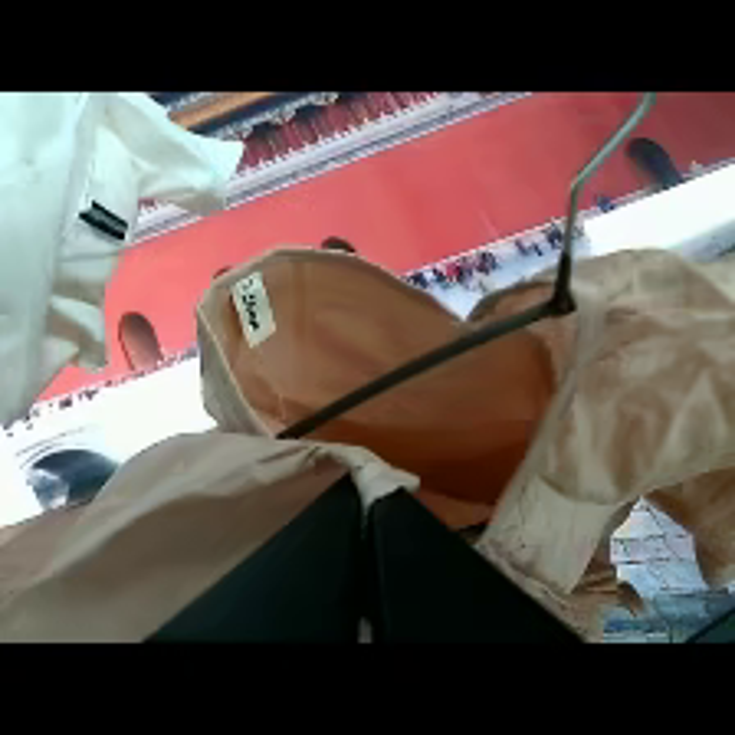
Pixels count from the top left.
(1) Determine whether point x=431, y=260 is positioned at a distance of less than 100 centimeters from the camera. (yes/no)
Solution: Yes
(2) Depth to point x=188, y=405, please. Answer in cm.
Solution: 54.5 centimeters or so.
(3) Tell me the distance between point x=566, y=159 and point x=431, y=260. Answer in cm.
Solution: The distance is about 17.3 centimeters.
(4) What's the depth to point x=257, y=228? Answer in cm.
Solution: Looks like 60.3 centimeters.
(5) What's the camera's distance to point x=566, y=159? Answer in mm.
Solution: Point x=566, y=159 sits about 690 millimeters away.
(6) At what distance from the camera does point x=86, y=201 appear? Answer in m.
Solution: I'd estimate 0.517 meters.
